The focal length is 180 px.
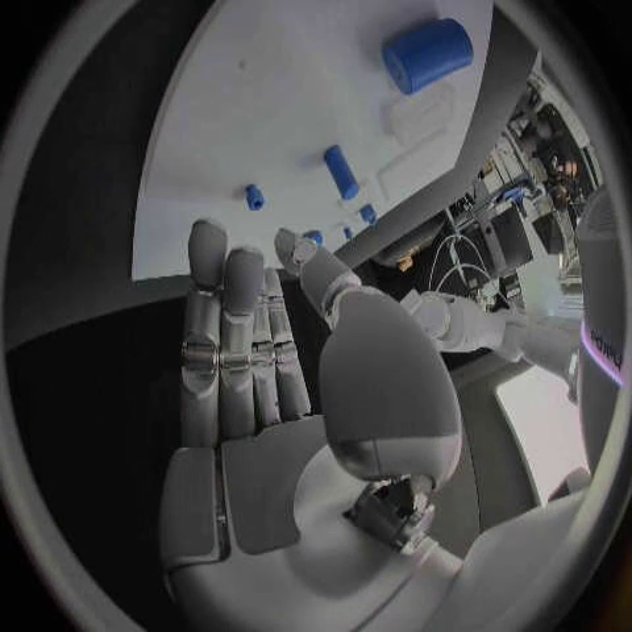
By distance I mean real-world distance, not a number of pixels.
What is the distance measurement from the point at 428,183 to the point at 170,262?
45.1cm

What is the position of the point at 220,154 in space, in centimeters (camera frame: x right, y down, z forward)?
(-6.1, -8.5, 8.9)

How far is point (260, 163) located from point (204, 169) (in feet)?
0.138

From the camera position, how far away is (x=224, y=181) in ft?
0.359

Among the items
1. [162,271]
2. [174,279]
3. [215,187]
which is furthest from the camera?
[174,279]

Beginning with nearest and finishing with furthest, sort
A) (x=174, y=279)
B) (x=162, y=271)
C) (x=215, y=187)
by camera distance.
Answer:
1. (x=215, y=187)
2. (x=162, y=271)
3. (x=174, y=279)

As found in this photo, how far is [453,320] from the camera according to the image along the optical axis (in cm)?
31.5

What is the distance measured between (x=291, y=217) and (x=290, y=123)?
0.114 meters

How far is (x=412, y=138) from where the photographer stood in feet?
0.496

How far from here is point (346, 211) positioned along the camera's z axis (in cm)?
26.3

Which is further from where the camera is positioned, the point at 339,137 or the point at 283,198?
the point at 283,198

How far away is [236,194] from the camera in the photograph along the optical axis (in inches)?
5.01

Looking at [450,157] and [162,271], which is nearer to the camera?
[162,271]

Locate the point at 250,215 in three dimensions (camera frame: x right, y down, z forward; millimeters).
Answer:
(-63, -81, 163)

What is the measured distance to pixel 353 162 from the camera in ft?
0.541

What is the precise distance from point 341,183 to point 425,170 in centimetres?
23.0

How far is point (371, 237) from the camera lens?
0.490 m

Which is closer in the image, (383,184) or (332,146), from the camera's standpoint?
(332,146)

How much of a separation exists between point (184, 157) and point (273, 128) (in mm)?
60

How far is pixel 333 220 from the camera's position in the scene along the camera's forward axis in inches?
10.85

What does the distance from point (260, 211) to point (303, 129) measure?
81mm

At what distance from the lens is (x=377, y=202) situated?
0.278 metres

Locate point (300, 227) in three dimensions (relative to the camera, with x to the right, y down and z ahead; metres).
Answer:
(-0.017, -0.101, 0.244)
